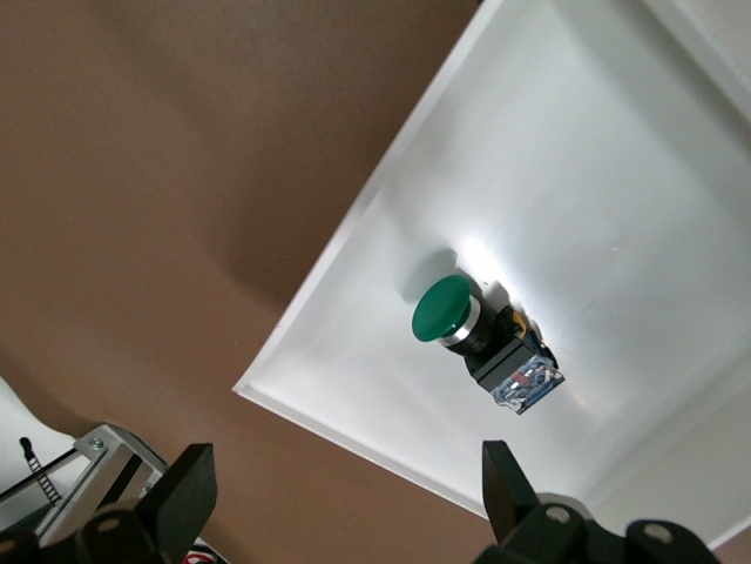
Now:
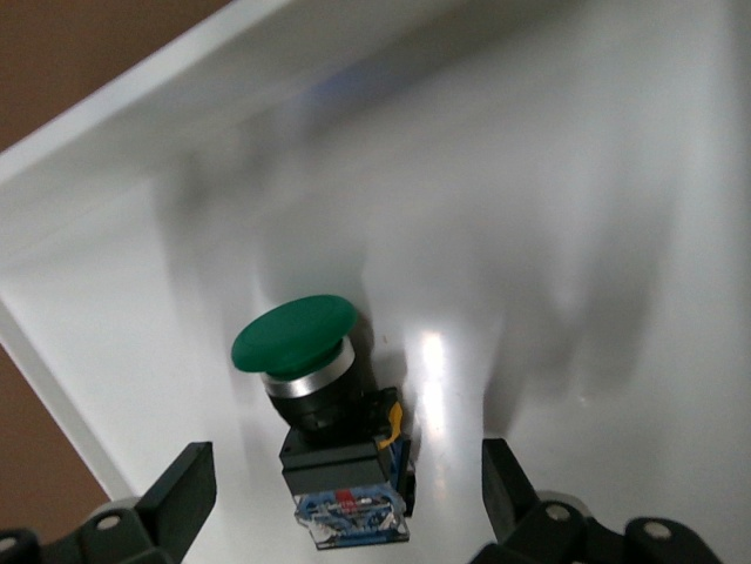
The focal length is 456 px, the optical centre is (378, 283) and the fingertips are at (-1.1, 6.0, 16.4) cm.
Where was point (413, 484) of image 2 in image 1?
[549, 350]
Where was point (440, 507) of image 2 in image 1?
[571, 356]
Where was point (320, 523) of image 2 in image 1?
[512, 398]
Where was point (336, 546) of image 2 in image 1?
[527, 407]
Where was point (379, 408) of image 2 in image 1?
[506, 320]
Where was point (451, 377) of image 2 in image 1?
[534, 282]
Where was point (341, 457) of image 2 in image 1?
[503, 356]
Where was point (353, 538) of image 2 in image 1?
[534, 396]
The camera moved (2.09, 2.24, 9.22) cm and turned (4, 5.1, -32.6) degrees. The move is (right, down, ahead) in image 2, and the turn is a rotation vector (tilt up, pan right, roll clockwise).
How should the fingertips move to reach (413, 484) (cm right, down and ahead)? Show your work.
In image 1: (549, 350)
Lens distortion: small
Without the rotation = (549, 350) rotated by (-4, -5.1, 32.6) degrees = (438, 450)
Parallax in y = 450 − 484 = -34 px
Pixels from centre = 450 − 283 = 167 px
Depth = (focal length × move down − pixels from centre × move ahead) / parallax = (456 × 2.24 − 167 × 9.22) / (-34) = (1021.44 − 1539.74) / (-34) = -518.3 / (-34) = 15.2 cm
Right of the camera = (x − centre x) × depth / focal length = (413 − 378) × 15.2 / 456 = 1.2 cm
Down from the camera = (y − centre y) × depth / focal length = (484 − 283) × 15.2 / 456 = 6.7 cm
From the fingertips = (right, down, depth) − fingertips = (1.2, 6.7, 15.2) − (-1.1, 6.0, 16.4) = (2.3, 0.7, -1.2) cm
Would closing now pinch that exact spot? maybe
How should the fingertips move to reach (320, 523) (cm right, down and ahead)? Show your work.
In image 1: (512, 398)
Lens distortion: small
Without the rotation = (512, 398) rotated by (-4, -5.1, 32.6) degrees = (382, 473)
Parallax in x = 382 − 320 = 62 px
Pixels from centre = 382 − 378 = 4 px
Depth = (focal length × move right − pixels from centre × move ahead) / parallax = (456 × 2.09 − 4 × 9.22) / 62 = (953.04 − 36.88) / 62 = 916.16 / 62 = 14.8 cm
Right of the camera = (x − centre x) × depth / focal length = (320 − 378) × 14.8 / 456 = -1.9 cm
Down from the camera = (y − centre y) × depth / focal length = (523 − 283) × 14.8 / 456 = 7.8 cm
From the fingertips = (right, down, depth) − fingertips = (-1.9, 7.8, 14.8) − (-1.1, 6.0, 16.4) = (-0.8, 1.8, -1.6) cm
Would closing now pinch that exact spot? maybe
